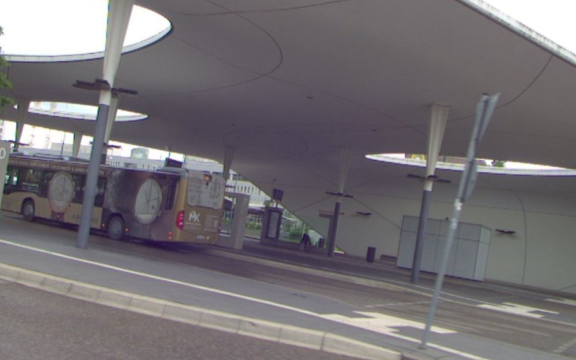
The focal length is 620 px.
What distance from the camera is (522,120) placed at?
82.2 feet

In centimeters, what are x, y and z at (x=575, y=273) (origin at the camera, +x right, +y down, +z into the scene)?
(1923, 609, 4301)

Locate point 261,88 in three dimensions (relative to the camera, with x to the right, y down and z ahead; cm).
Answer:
(-115, -365, 2619)

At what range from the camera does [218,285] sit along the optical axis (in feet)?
43.1

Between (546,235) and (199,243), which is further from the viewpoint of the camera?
(546,235)

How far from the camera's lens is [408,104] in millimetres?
25111

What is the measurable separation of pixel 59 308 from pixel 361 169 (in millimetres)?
39551

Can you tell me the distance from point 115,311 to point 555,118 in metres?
20.2

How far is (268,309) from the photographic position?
33.3 feet

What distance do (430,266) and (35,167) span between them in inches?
845

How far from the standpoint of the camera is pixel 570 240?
43374 mm

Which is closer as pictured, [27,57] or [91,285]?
[91,285]

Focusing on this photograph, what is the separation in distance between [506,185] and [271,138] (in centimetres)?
1689

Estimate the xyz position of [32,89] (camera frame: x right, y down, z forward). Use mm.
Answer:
(-14482, -4945, 34686)

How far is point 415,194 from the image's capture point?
4928cm

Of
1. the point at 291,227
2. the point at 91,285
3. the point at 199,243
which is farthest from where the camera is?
the point at 291,227

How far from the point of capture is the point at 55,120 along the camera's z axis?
1943 inches

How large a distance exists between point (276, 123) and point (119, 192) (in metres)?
11.3

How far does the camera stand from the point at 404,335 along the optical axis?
10038 millimetres

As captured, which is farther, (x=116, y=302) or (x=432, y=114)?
(x=432, y=114)

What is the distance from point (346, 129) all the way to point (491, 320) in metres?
17.3

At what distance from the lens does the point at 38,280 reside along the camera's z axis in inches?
375

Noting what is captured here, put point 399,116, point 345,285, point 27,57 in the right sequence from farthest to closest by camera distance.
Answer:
point 27,57, point 399,116, point 345,285
